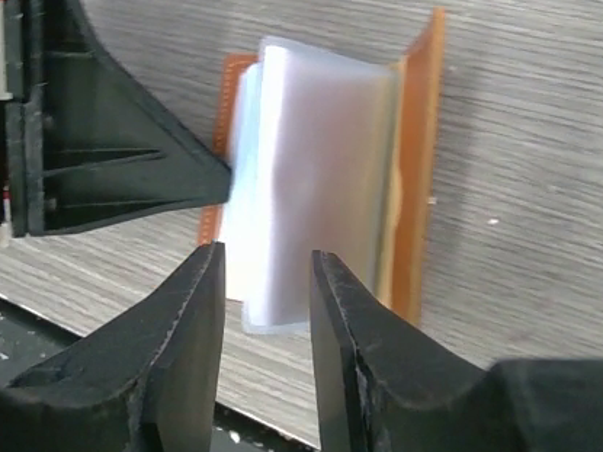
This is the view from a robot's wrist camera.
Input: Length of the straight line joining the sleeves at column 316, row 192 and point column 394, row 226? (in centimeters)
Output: My estimate is 3.5cm.
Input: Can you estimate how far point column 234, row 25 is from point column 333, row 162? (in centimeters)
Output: Approximately 8.5cm.
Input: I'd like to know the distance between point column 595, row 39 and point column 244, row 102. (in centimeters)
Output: 13.2cm
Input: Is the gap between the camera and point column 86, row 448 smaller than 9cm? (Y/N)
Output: Y
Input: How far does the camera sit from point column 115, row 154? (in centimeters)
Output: Its depth is about 21.8cm.
